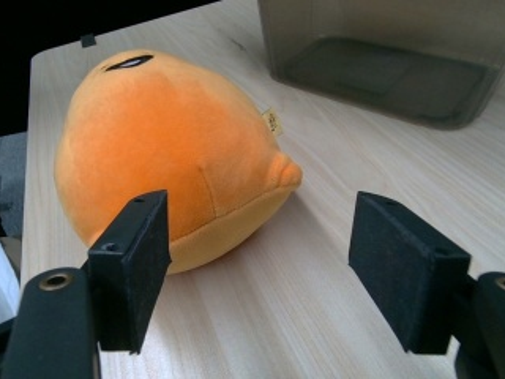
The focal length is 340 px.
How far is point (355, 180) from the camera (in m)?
0.246
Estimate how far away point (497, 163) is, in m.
0.239
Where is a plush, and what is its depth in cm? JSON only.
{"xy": [161, 135], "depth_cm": 15.6}
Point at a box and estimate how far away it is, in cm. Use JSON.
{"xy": [398, 56], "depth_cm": 35.2}
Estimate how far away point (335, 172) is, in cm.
25.4
